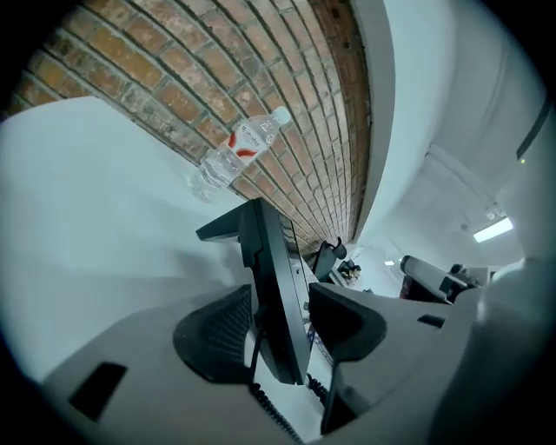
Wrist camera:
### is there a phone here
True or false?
true

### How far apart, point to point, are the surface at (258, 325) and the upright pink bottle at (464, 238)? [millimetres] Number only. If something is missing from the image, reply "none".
none

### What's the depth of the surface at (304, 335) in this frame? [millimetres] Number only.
111

